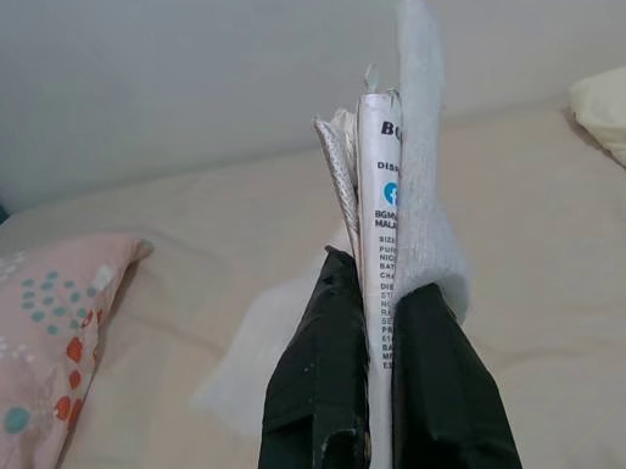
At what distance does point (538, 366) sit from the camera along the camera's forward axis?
1.687 feet

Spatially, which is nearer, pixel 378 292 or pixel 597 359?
pixel 378 292

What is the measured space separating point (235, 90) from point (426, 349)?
926 millimetres

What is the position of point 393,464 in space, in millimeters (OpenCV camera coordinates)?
(11, 31, 69)

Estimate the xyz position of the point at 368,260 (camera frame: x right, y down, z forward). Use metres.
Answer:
(0.010, 0.005, 0.089)

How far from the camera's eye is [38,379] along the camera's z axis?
567 millimetres

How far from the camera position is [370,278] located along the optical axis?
0.282 feet

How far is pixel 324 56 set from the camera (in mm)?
893

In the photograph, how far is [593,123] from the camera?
0.773m

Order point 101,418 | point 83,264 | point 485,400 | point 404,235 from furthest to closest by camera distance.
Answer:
point 83,264 > point 101,418 > point 404,235 > point 485,400

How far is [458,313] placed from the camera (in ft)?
0.312

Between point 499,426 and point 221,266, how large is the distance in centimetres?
73.3

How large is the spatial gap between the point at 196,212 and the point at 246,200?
9.4 cm

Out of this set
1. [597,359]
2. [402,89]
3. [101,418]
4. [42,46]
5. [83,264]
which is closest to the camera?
[402,89]

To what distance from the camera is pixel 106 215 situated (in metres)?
0.971

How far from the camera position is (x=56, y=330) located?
0.617 metres

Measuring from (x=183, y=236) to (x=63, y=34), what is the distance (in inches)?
16.97

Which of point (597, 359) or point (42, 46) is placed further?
point (42, 46)

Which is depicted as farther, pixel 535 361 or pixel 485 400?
pixel 535 361

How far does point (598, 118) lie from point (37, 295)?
2.791ft

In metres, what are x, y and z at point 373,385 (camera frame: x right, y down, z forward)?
(0.009, 0.022, 0.075)

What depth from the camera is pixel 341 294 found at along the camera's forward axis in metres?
0.085

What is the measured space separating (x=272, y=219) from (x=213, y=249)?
0.106 metres
